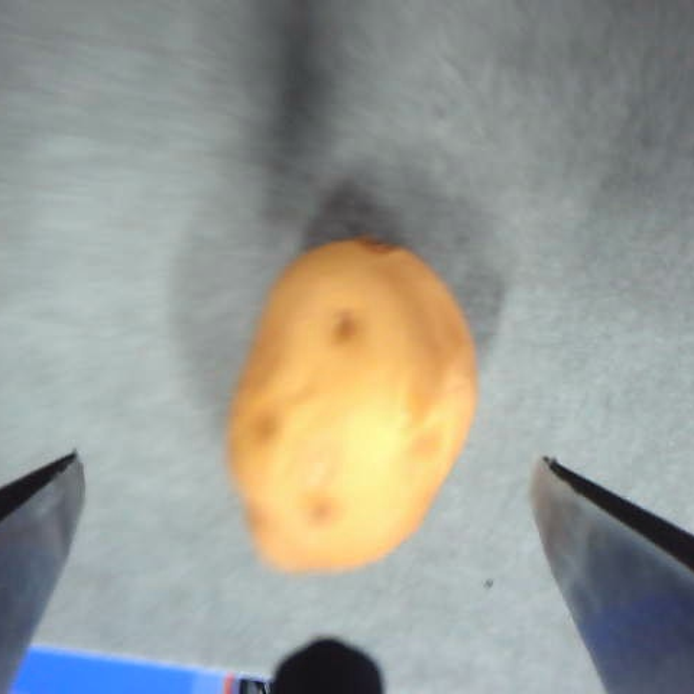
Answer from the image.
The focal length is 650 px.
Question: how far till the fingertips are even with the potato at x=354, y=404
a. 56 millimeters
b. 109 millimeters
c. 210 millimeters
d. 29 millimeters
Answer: d

